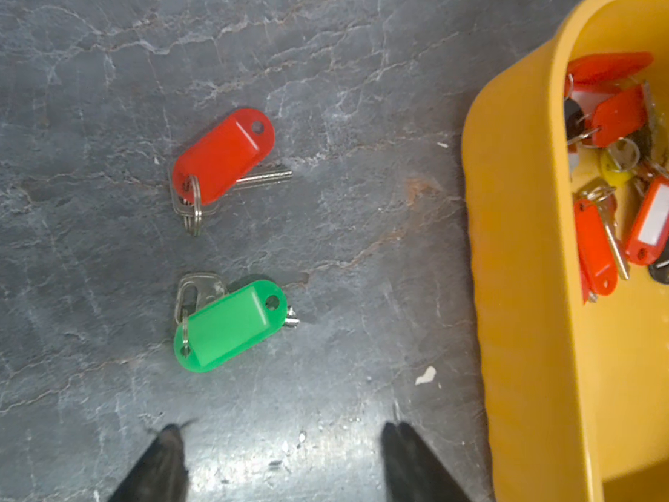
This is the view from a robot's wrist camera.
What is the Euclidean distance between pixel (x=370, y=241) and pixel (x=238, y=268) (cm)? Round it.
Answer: 6 centimeters
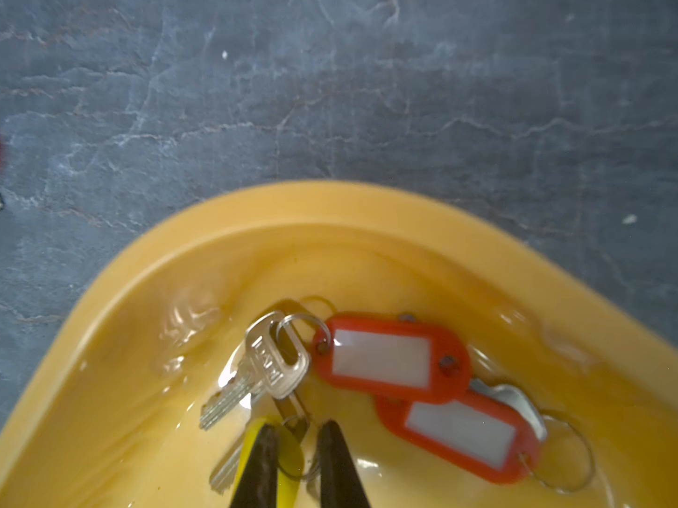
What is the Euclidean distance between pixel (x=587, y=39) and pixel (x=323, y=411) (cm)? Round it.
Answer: 13 centimeters
